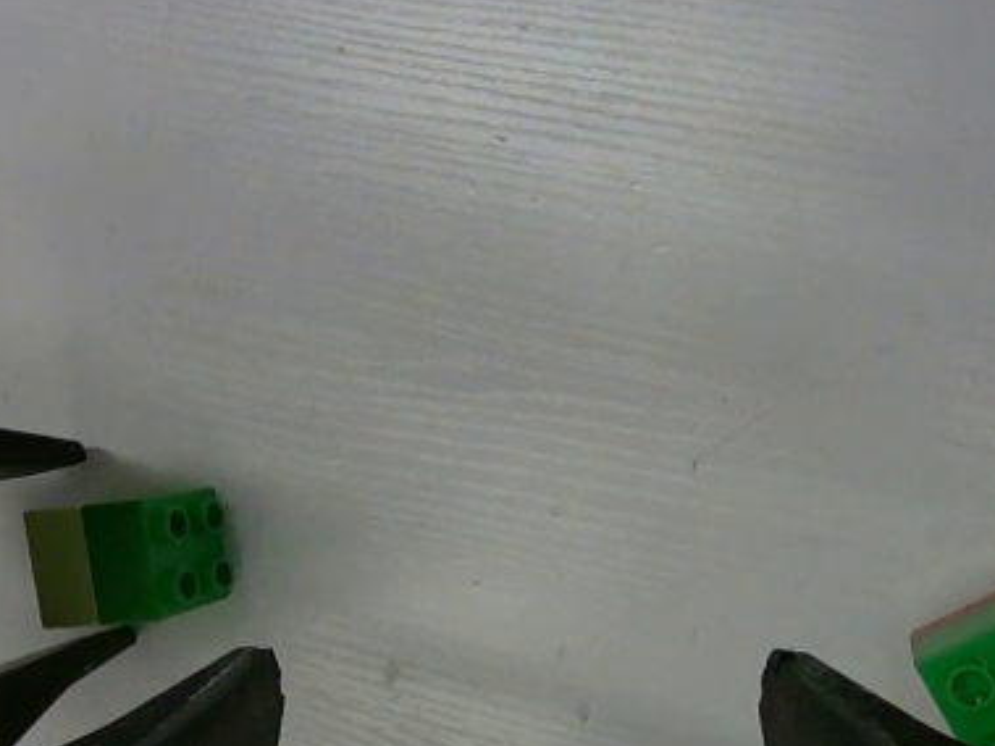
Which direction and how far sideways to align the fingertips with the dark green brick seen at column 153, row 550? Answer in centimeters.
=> 9.1 left
